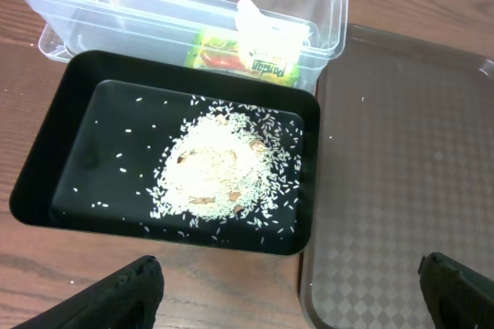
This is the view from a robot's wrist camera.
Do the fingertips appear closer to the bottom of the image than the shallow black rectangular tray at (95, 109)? yes
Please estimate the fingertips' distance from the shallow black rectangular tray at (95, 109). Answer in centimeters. around 34 centimetres
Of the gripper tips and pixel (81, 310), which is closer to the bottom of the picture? pixel (81, 310)
